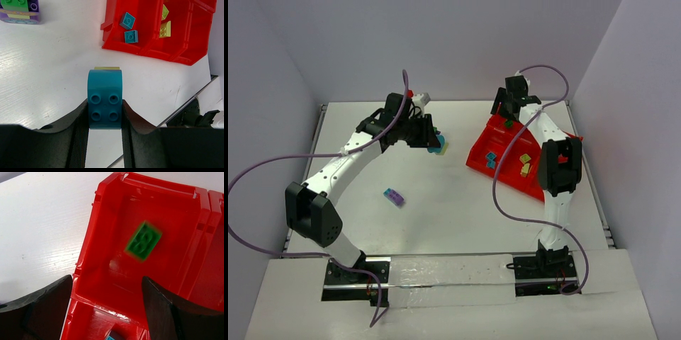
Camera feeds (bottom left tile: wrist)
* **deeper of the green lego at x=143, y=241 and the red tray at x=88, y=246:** green lego
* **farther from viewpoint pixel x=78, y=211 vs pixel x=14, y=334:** pixel x=78, y=211
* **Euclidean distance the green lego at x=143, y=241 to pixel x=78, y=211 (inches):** 4.8
